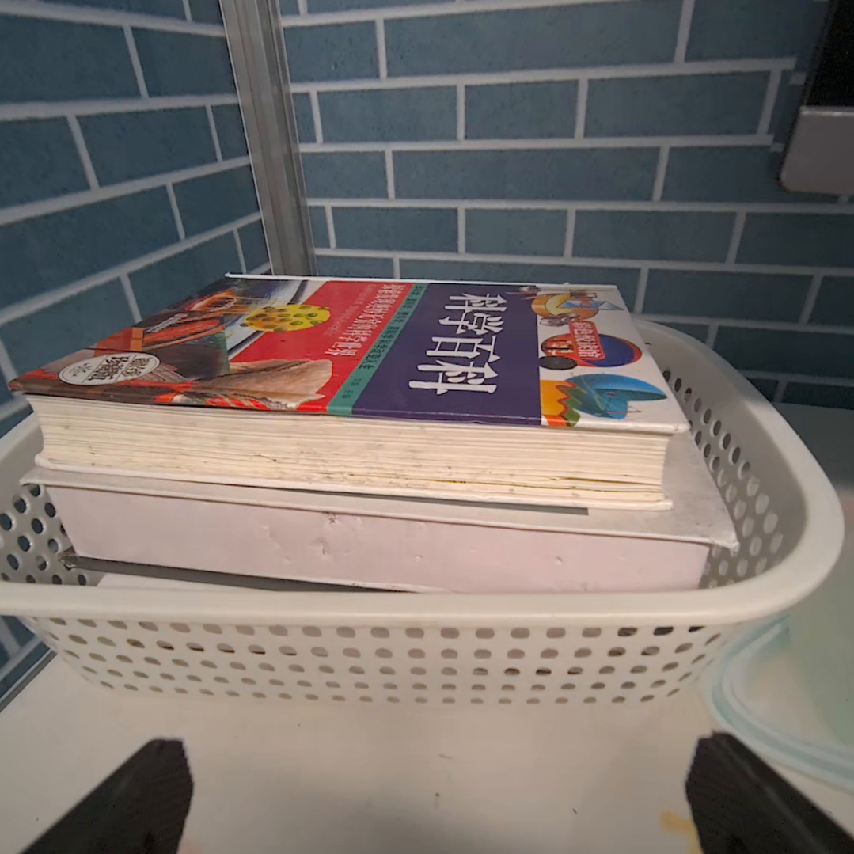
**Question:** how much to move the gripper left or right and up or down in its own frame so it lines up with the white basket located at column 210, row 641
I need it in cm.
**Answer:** left 8.5 cm / down 6.3 cm

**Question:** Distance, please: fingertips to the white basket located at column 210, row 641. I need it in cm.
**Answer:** 13.5 cm

